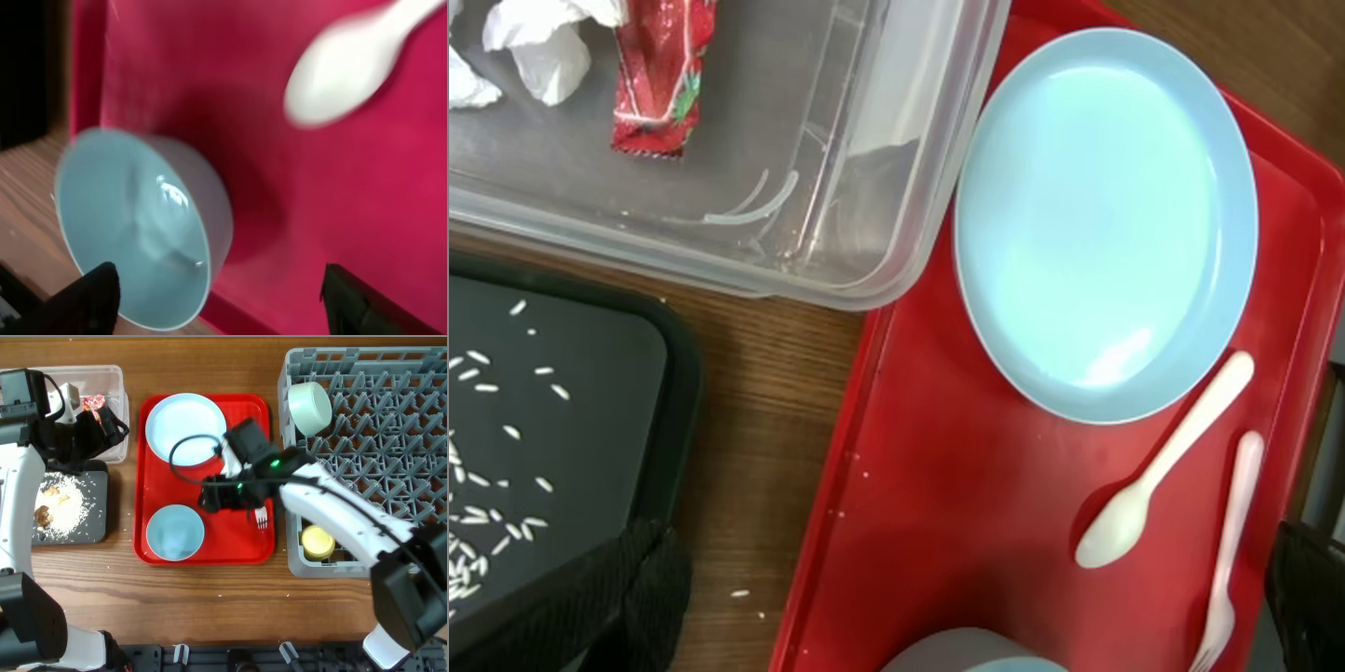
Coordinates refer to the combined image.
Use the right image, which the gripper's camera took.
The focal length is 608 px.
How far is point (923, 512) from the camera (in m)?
0.279
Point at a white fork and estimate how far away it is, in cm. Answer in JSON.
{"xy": [1230, 542], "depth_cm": 37.2}
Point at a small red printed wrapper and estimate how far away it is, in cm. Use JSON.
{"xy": [660, 85], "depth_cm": 19.6}
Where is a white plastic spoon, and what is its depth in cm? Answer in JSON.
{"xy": [1164, 465], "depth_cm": 33.7}
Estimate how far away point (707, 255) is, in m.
0.208
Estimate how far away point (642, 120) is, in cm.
19.8
